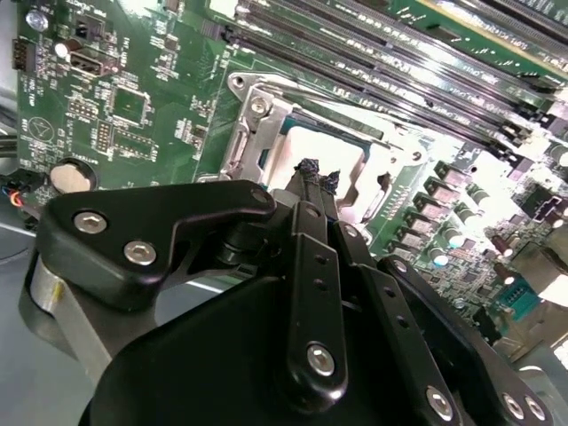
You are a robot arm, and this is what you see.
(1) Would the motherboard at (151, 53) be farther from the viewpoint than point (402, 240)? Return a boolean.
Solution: false
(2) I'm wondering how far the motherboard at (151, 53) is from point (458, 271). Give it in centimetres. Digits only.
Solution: 20.6
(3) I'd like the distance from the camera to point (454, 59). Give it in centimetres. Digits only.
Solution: 15.0
